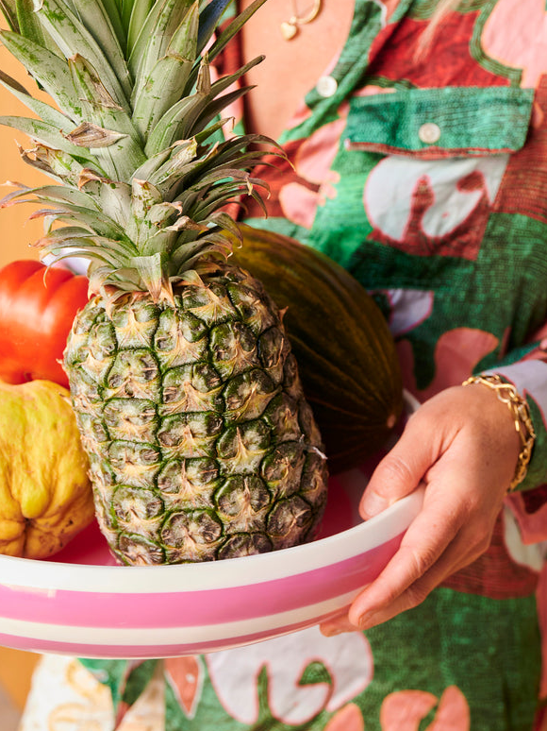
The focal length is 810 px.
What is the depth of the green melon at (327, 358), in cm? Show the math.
Edge pixels: (243, 223), (355, 467)
True size ~ 22.1 cm
Size in the image = sqrt((355 - 243)**2 + (467 - 223)**2) = 268 px
Depth = focal length * true size / size in the image = 810 * 22.1 / 268 = 66.8 cm
